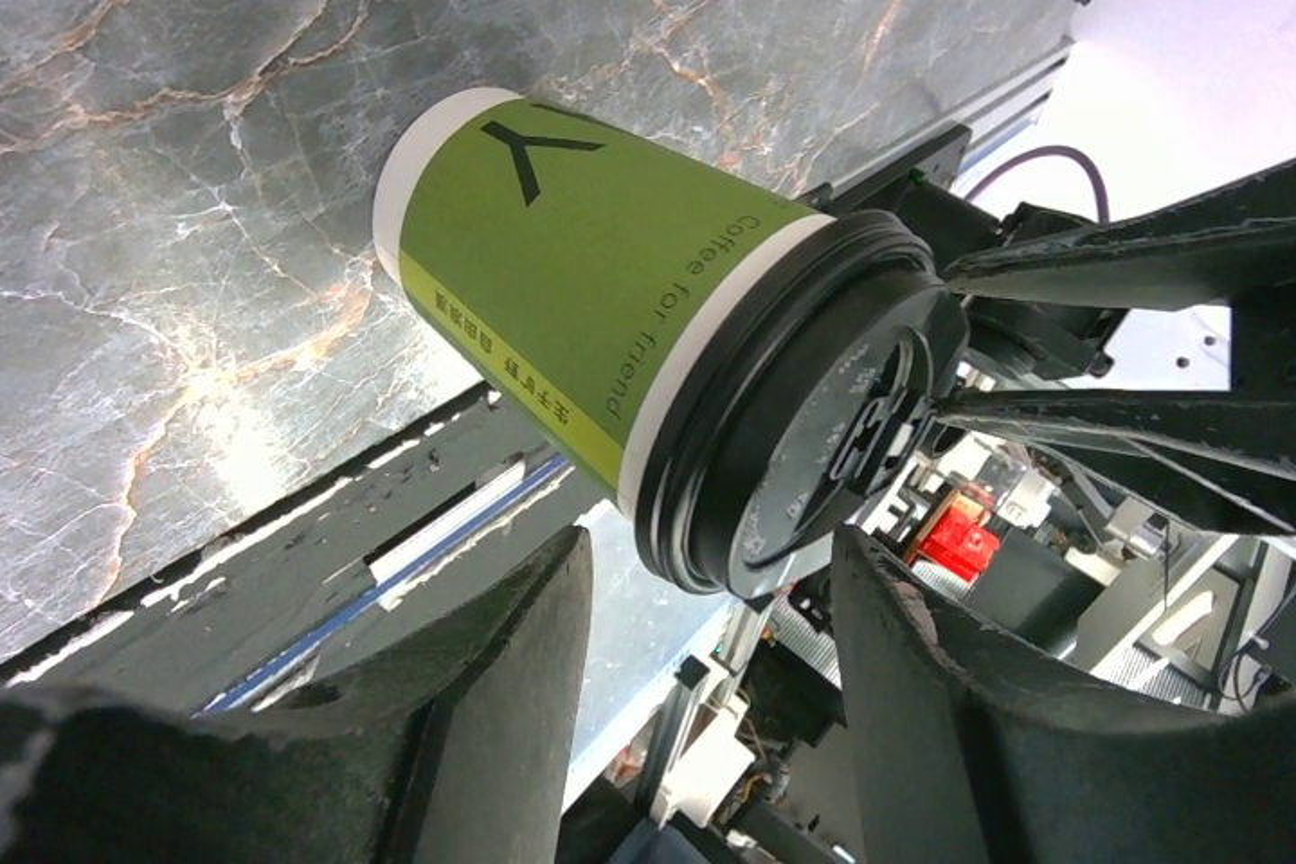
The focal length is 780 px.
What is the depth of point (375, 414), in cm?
22.7
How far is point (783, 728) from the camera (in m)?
4.66
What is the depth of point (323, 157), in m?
0.17
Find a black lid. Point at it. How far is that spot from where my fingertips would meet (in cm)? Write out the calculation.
Where the fingertips would meet: at (707, 532), depth ≈ 14.9 cm
Black lid: at (825, 369), depth ≈ 13.3 cm
Ahead = object depth − fingertip depth = 13.3 − 14.9 = -1.6 cm
Right of the fingertips ≈ 2.0 cm
Down from the fingertips ≈ -3.0 cm
Straight-line distance = √(ahead² + right² + down²) = √((-1.6)² + 2.0² + (-3.0)²) = 3.9 cm
